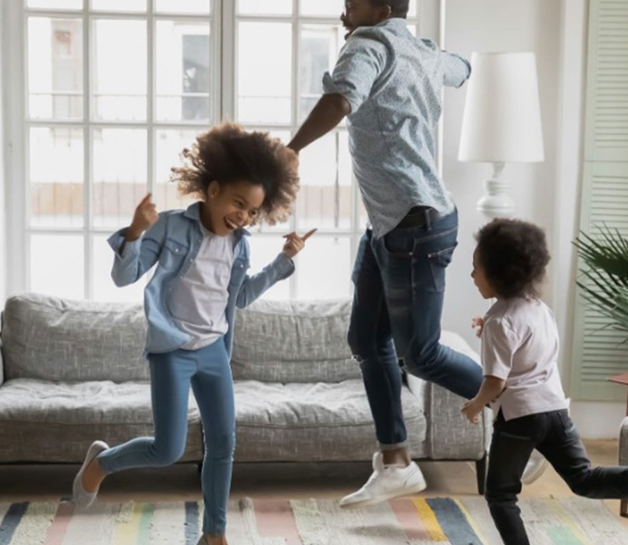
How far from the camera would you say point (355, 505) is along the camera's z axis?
3.85 m

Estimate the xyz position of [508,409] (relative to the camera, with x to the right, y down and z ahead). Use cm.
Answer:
(49, 35, 329)

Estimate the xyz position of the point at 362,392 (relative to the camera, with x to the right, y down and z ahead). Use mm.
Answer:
(171, 425, 4589)

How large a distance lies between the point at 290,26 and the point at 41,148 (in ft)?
3.61

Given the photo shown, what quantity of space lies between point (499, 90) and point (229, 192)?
1807 mm

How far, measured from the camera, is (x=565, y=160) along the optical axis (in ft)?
16.9

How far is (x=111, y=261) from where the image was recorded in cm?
518

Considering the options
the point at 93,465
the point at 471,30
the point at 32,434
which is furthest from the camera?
the point at 471,30

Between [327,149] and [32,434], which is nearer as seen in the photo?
[32,434]

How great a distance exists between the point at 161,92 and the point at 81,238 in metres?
0.66

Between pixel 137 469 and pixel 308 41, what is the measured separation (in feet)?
5.91

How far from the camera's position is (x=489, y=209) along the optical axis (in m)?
4.90

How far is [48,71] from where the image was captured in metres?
5.11

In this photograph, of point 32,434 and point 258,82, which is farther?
point 258,82

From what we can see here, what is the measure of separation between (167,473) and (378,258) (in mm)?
1529

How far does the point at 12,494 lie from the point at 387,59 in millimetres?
2054

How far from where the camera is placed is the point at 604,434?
5307 mm

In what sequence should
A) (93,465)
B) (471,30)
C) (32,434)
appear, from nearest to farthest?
1. (93,465)
2. (32,434)
3. (471,30)

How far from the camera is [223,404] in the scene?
10.8 feet

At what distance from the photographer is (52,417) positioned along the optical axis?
423cm

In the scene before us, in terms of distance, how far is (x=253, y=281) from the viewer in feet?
11.1

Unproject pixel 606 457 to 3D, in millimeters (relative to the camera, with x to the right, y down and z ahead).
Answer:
(1137, 716, 4999)

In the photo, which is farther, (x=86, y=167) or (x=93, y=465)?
(x=86, y=167)
